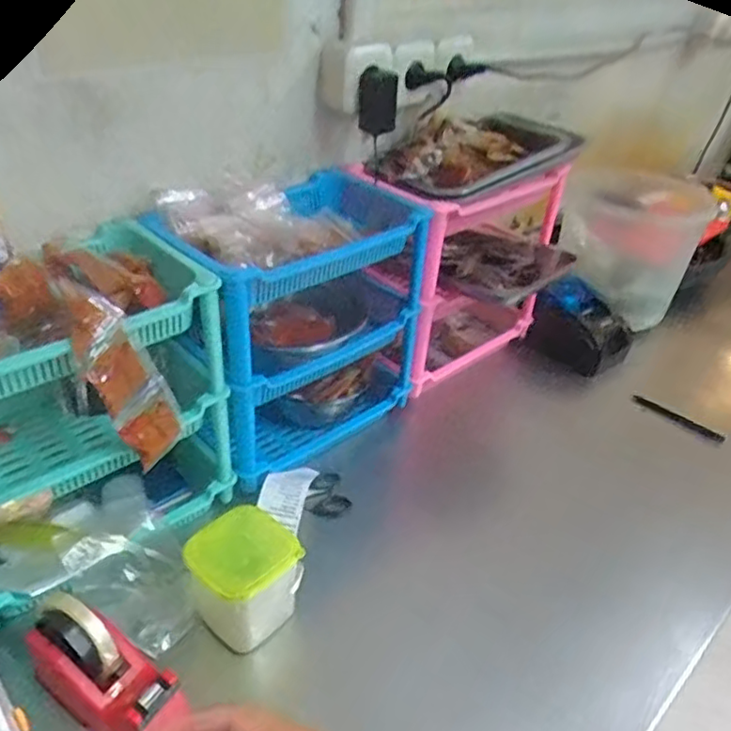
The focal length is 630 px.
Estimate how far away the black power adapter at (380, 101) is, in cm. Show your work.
Edge pixels: (378, 67), (374, 137)
Real span ≈ 8.9 cm
Span in pixels = √((378 - 374)² + (137 - 67)²) = 70 px
Depth = focal length × real span / span in pixels = 630 × 8.9 / 70 = 80.1 cm
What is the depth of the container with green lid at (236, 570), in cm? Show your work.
Edge pixels: (203, 526), (286, 622)
Real span ≈ 13.0 cm
Span in pixels = √((286 - 203)² + (622 - 526)²) = 127 px
Depth = focal length × real span / span in pixels = 630 × 13.0 / 127 = 64.5 cm
